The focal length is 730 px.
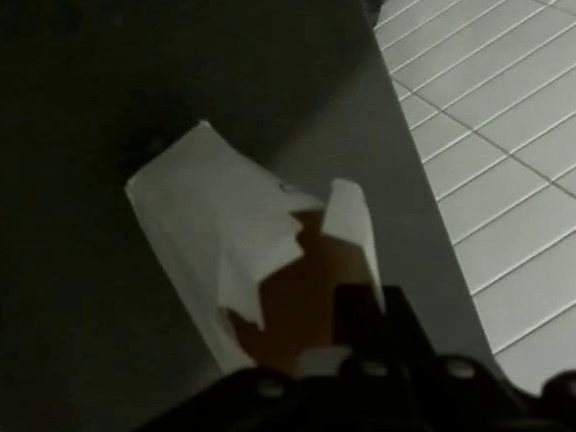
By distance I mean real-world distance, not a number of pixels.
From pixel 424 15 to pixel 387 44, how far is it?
7.6 centimetres

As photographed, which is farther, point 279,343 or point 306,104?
point 306,104

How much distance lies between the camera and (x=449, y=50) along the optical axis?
1.107m

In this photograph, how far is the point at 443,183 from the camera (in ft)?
2.945

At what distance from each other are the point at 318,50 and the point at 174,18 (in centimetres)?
5.1

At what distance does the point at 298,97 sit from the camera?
0.260m

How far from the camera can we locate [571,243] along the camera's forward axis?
2.452 feet

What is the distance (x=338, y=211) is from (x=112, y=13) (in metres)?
0.102

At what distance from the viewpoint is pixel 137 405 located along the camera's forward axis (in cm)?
30.5

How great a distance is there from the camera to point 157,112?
0.804 ft

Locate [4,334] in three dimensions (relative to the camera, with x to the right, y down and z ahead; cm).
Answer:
(-10.7, 4.4, 26.6)

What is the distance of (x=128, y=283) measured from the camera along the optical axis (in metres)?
0.274

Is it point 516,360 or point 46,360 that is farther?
point 516,360

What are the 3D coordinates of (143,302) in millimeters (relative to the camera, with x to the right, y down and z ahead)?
(-57, 34, 281)

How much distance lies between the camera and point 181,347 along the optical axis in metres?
0.298

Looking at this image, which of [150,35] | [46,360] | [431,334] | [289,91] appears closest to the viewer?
[150,35]

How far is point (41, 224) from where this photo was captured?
0.822ft

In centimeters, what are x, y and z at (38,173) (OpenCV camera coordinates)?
(-8.4, -1.4, 24.1)

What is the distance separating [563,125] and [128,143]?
0.738m

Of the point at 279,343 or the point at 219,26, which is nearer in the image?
the point at 279,343

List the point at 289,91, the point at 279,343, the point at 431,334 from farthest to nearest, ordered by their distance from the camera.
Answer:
1. the point at 431,334
2. the point at 289,91
3. the point at 279,343

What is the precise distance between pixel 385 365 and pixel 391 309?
2.9 centimetres

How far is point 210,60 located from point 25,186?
0.075m
